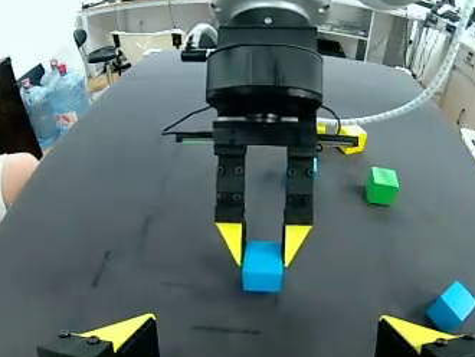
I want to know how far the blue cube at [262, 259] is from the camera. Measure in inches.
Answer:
Maybe 9.1 inches.
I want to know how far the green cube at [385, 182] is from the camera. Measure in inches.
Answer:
Maybe 12.4 inches.
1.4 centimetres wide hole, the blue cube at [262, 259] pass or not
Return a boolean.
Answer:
false
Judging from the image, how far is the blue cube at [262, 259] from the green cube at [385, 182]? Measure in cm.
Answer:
approx 17.1 centimetres
